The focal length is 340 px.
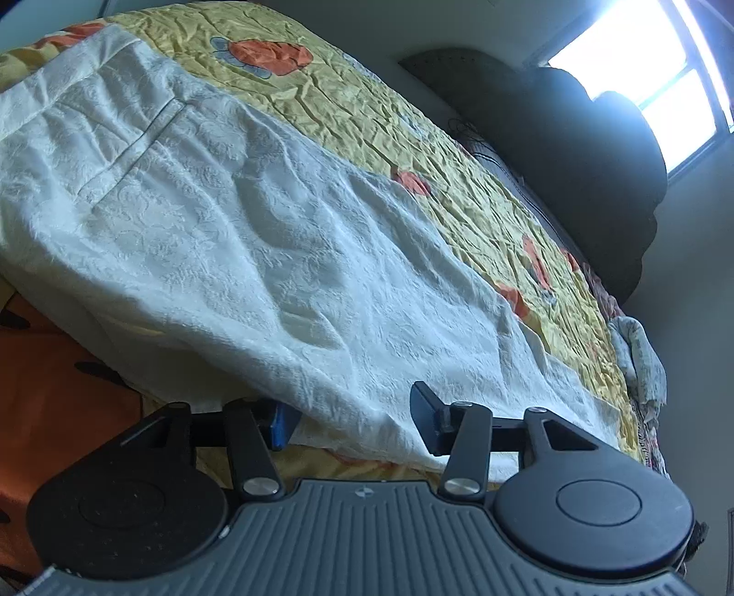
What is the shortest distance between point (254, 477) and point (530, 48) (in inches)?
64.04

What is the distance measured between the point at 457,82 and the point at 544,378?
130.4cm

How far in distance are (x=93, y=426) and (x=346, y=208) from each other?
212 millimetres

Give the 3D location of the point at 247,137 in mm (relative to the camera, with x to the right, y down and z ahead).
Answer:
(-79, -117, 205)

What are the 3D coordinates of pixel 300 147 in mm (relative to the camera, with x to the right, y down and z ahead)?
(-47, -121, 234)

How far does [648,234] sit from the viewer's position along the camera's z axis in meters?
1.513

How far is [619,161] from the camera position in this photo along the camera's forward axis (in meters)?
1.240

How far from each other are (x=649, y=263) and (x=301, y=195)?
248.7 cm

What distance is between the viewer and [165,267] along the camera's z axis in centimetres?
13.0

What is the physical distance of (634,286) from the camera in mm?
1807

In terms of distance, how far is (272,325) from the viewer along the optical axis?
15.5 cm

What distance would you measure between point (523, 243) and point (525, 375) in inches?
15.75

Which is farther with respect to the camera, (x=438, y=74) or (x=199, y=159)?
(x=438, y=74)

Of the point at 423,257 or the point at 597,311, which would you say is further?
the point at 597,311

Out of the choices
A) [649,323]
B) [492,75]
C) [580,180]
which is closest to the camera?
[492,75]

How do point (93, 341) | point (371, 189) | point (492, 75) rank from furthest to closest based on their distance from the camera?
point (492, 75), point (371, 189), point (93, 341)

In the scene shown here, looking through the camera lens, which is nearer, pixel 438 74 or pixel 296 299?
pixel 296 299

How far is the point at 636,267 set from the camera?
1.699 meters

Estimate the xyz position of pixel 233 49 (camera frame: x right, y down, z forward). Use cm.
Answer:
(-15.2, -30.6, 29.6)

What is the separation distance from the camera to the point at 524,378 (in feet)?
1.050

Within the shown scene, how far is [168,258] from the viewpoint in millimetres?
134

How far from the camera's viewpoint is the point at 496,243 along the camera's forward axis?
1.587 ft

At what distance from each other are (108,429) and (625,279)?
98.32 inches
